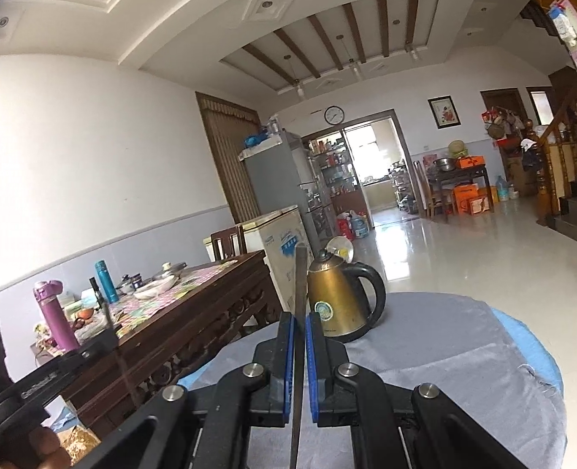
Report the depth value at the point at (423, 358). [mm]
425 mm
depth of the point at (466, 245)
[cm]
231.0 cm
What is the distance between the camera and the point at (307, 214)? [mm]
3114 mm
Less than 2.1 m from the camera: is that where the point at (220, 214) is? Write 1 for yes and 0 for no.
0
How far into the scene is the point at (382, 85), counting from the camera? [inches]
153.4 in
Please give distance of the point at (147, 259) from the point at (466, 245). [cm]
298.2 cm
